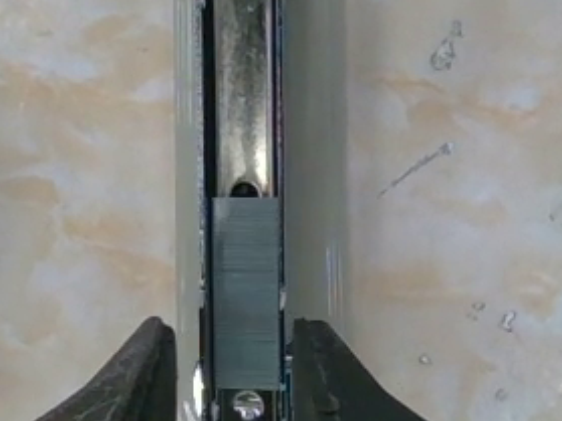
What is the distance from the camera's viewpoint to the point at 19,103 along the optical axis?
7.44 inches

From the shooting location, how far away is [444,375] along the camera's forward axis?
18.5 cm

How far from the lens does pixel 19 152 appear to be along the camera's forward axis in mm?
190

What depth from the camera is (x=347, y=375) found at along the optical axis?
0.371 ft

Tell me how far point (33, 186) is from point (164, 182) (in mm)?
30

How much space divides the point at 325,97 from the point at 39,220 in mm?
68

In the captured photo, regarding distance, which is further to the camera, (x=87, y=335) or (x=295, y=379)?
(x=87, y=335)

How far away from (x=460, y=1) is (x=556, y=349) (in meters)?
0.074

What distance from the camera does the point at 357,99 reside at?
181 millimetres

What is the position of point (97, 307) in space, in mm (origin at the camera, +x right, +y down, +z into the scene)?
(-41, 21, 192)

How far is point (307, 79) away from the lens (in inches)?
7.13

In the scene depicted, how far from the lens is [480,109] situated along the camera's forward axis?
178 millimetres

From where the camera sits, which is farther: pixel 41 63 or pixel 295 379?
pixel 41 63

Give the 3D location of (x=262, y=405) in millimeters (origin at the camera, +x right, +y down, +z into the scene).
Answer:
(-3, 35, 156)

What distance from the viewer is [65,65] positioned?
18.7 centimetres

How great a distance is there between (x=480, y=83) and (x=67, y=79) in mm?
87

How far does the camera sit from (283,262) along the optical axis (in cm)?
15.6

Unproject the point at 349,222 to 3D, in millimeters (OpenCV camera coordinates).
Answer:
(14, 3, 183)

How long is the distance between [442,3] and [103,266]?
91mm

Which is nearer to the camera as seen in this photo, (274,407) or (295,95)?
(274,407)
